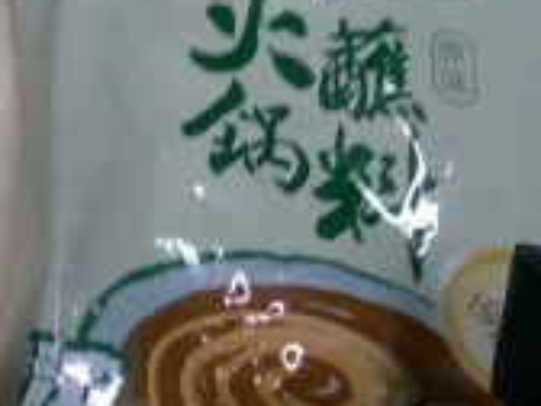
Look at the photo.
the sachet near <291, 175> range from camera: 12.3 centimetres.
the spot at pixel <304, 330> camera depth: 10.6 centimetres.
the spot at pixel <123, 372> → the sachet near <291, 175> length: 4.6 centimetres.
foreground pick, the spot at pixel <326, 294> vs the spot at pixel <413, 162>: The spot at pixel <326, 294>.
the spot at pixel <123, 372> z-depth: 9.6 centimetres.
distance from camera to the spot at pixel <417, 269>: 12.1 centimetres.
sensor-to-spot at pixel <230, 252> distance: 11.1 centimetres.
the spot at pixel <304, 330> → the spot at pixel <326, 294> length: 0.8 centimetres.
